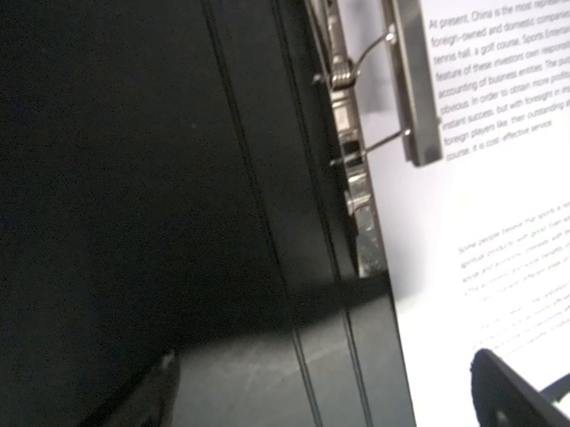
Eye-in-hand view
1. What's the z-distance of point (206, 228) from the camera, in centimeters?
Close to 10 centimeters.
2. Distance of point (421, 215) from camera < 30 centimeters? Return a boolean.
True
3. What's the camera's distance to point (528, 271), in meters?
0.13 meters or so.
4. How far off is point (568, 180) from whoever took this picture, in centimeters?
About 12 centimeters.
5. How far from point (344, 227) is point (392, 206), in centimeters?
roughly 2 centimeters
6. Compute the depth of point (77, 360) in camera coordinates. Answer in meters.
Approximately 0.10 meters.
